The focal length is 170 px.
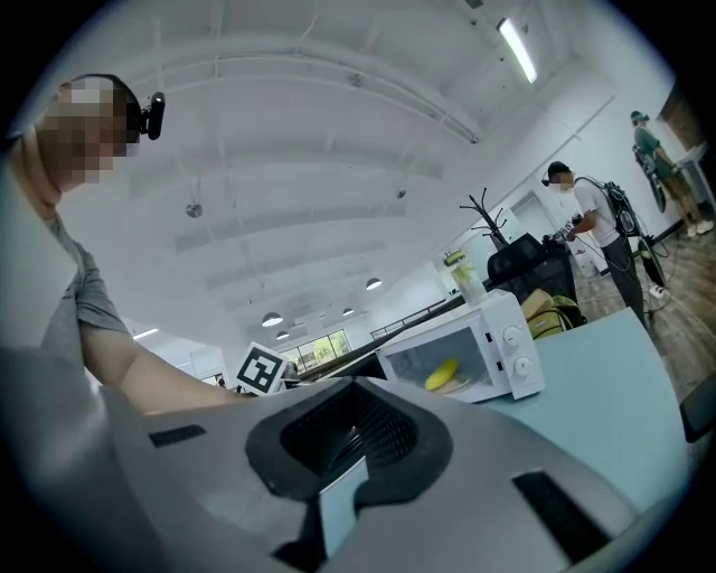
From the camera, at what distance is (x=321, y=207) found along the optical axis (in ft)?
10.466

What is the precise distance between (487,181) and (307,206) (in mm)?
3719

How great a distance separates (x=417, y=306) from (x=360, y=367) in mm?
5432

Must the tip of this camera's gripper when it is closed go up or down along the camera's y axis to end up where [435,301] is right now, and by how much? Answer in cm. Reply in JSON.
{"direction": "down", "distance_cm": 30.3}

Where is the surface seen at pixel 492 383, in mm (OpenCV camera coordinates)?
(337, 234, 325)

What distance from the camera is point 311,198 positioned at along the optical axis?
2.865 meters

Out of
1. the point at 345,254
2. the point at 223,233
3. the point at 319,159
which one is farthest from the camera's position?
the point at 345,254

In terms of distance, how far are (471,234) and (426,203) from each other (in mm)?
1700

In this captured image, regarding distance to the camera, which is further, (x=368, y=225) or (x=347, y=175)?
(x=368, y=225)

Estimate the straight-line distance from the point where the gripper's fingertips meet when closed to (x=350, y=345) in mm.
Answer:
7117

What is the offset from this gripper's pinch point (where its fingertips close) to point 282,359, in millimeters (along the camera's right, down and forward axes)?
(-101, 47, 114)

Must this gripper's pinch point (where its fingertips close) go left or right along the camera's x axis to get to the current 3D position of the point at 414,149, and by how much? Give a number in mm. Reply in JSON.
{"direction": "right", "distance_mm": 1058}

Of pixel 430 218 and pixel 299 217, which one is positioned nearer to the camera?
pixel 299 217

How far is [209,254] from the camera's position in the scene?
271.5 cm

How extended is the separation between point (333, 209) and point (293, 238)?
1112mm

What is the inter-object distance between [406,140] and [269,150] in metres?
2.224

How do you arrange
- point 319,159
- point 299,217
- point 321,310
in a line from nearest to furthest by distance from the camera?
point 319,159 < point 299,217 < point 321,310

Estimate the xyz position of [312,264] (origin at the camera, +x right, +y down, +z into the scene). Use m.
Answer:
(-1.286, -0.715, 4.689)

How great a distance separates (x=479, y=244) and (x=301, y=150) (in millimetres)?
4933

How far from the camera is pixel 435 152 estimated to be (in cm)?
269.8

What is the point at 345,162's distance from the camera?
235.9 cm

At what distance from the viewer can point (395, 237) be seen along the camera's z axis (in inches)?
212.01

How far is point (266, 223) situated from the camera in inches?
113.95

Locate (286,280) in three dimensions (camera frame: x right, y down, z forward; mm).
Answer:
(-2100, -281, 4788)

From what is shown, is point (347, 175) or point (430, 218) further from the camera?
point (430, 218)

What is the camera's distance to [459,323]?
36.9 centimetres

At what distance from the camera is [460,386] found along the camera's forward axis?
1.288ft
